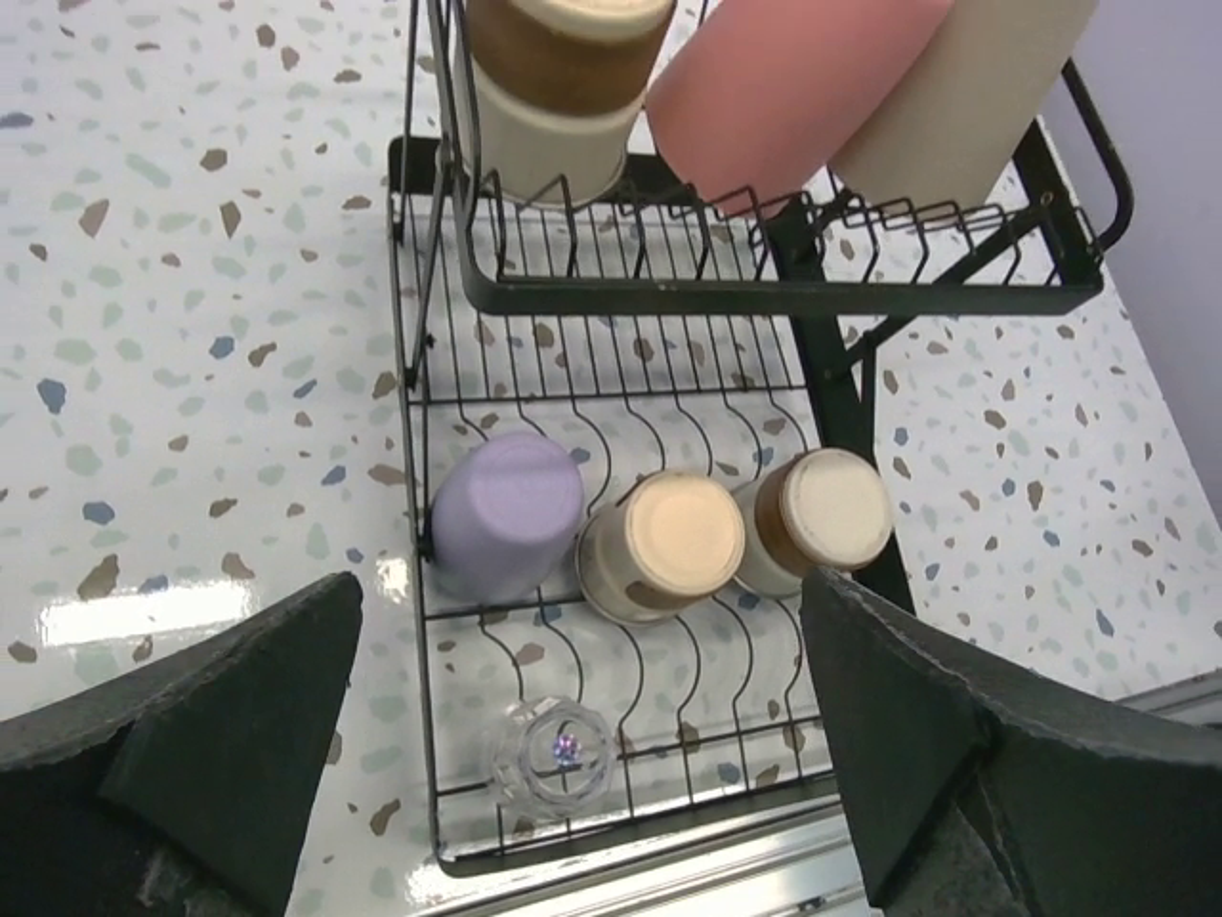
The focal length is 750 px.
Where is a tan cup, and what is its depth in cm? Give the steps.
Location: (655, 553)
Endpoints: (626, 493), (692, 602)
Span in pixels = sqrt((692 - 626)^2 + (602 - 493)^2) = 127 px
True span: about 6.2 cm
Depth = focal length * true span / span in pixels = 750 * 6.2 / 127 = 36.6 cm
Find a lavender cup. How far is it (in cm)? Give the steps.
Location: (510, 501)
Endpoints: (442, 487), (568, 551)
Span in pixels = sqrt((568 - 442)^2 + (551 - 487)^2) = 141 px
True span: about 6.4 cm
Depth = focal length * true span / span in pixels = 750 * 6.4 / 141 = 34.0 cm
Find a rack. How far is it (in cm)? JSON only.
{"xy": [646, 329], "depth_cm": 53.1}
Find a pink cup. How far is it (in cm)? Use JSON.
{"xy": [774, 81], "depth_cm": 26.9}
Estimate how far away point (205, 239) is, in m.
0.459
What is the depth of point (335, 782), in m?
0.385
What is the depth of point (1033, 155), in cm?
33.4
